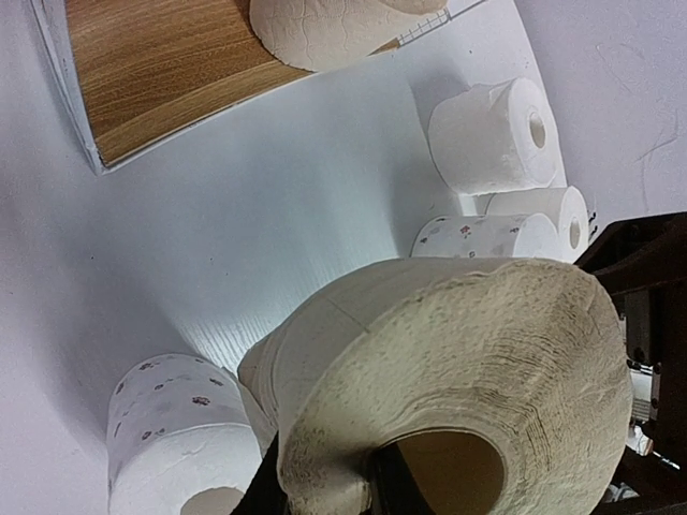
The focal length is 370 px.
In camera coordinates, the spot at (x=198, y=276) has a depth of 24.6 cm.
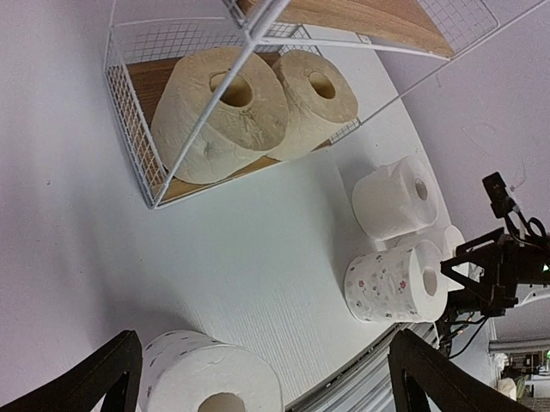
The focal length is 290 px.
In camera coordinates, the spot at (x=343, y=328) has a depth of 37.9 cm.
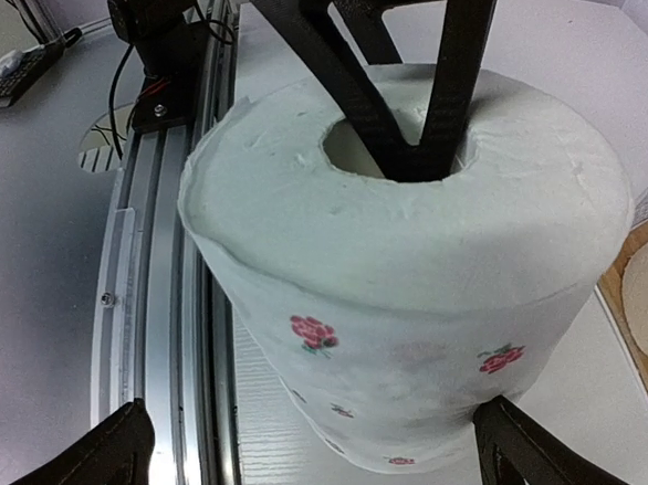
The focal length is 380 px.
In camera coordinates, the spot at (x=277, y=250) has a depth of 6.5 cm.
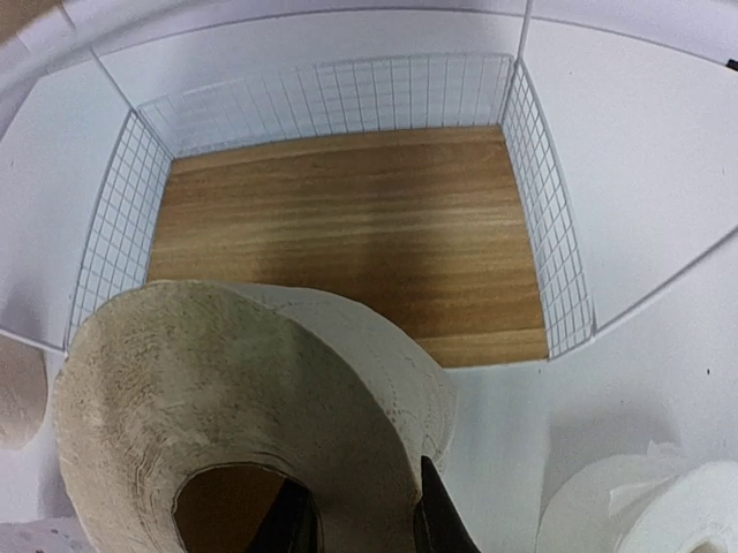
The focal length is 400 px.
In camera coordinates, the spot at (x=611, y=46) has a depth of 33.9 cm.
